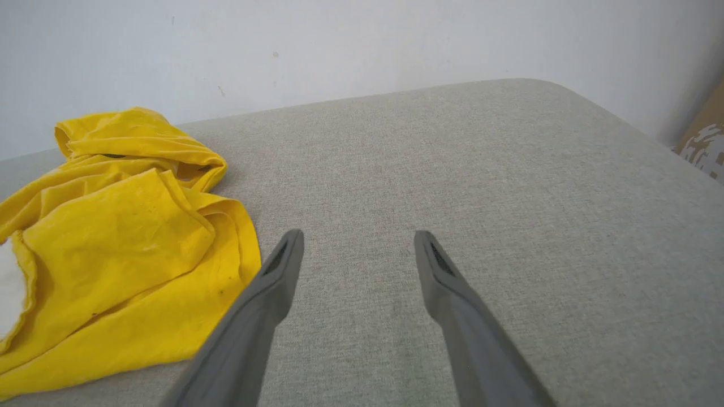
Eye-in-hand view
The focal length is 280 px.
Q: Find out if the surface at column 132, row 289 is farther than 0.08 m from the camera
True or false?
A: true
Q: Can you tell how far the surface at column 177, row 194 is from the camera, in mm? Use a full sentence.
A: The camera sees the surface at column 177, row 194 at a depth of 177 mm.
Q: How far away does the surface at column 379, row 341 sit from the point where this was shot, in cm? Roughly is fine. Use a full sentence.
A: Measured from the camera, the surface at column 379, row 341 is 15 cm away.
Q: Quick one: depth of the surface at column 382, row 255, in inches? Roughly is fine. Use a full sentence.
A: From the lens, the surface at column 382, row 255 is about 7 in away.
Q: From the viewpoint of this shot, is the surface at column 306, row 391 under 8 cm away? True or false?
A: false
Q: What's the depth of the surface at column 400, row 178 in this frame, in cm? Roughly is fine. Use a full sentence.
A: In camera coordinates, the surface at column 400, row 178 has a depth of 23 cm.
